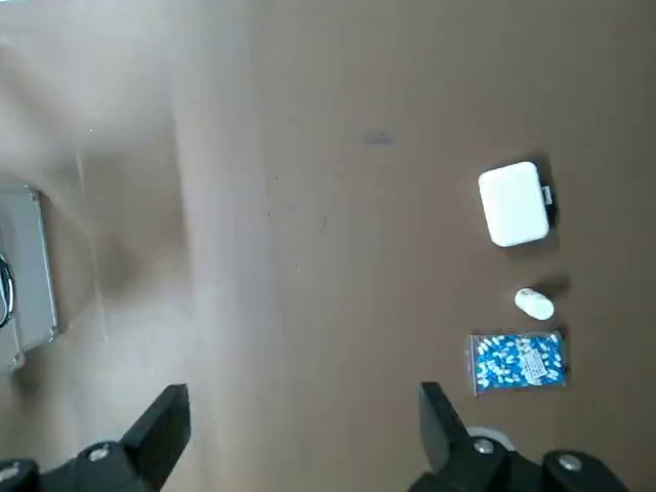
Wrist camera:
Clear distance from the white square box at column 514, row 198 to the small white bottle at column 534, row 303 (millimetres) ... 72
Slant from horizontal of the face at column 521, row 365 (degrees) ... 2
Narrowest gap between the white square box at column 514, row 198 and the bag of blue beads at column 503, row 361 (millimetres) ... 134
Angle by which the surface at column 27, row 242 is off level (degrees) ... 87
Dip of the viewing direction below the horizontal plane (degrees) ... 81
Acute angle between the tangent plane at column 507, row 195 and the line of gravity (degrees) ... 84
